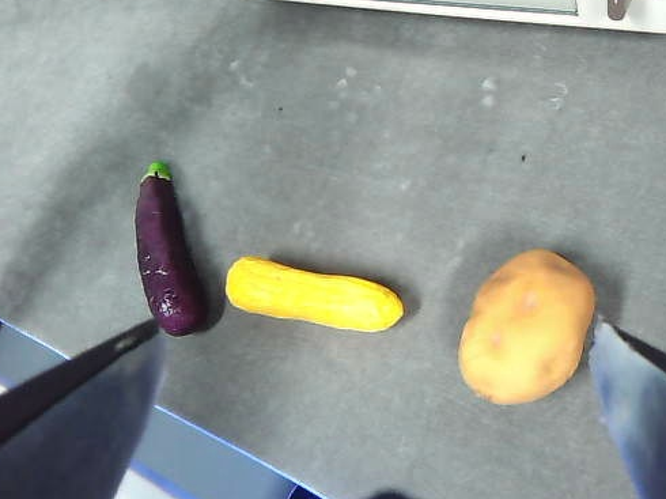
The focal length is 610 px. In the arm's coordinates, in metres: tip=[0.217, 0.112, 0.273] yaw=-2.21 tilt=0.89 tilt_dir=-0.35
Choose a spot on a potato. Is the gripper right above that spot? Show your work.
Potato: pixel (525, 331)
Where the gripper would land: (525, 457)
Offset right in the image: about 0.013 m
Offset up in the image: about 0.058 m
Image right, in the arm's axes = (cos(yaw), sin(yaw)) = (cos(-2.21), sin(-2.21)) = (-0.597, -0.803)
Image up, in the arm's axes = (-sin(yaw), cos(yaw)) = (0.803, -0.597)
Move = offset right * image right + offset up * image up = 0.013 * (-0.597, -0.803) + 0.058 * (0.803, -0.597) = (0.039, -0.045) m
Goal = tip + move = (0.217, 0.112) + (0.039, -0.045) = (0.256, 0.067) m
Distance to move = sqrt(0.039^2 + (-0.045)^2) = 0.060 m
Lined up (within 0.02 m)? 0.060 >= 0.02, so no
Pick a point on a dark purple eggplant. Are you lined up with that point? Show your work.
Dark purple eggplant: pixel (169, 273)
Where the gripper would land: (525, 457)
Offset right in the image: about -0.245 m
Offset up in the image: about 0.130 m
Image right, in the arm's axes = (cos(yaw), sin(yaw)) = (cos(-2.21), sin(-2.21)) = (-0.597, -0.803)
Image up, in the arm's axes = (-sin(yaw), cos(yaw)) = (0.803, -0.597)
Move = offset right * image right + offset up * image up = -0.245 * (-0.597, -0.803) + 0.130 * (0.803, -0.597) = (0.251, 0.119) m
Goal = tip + move = (0.217, 0.112) + (0.251, 0.119) = (0.468, 0.231) m
Distance to move = sqrt(0.251^2 + 0.119^2) = 0.278 m
Lined up (within 0.02 m)? 0.278 >= 0.02, so no
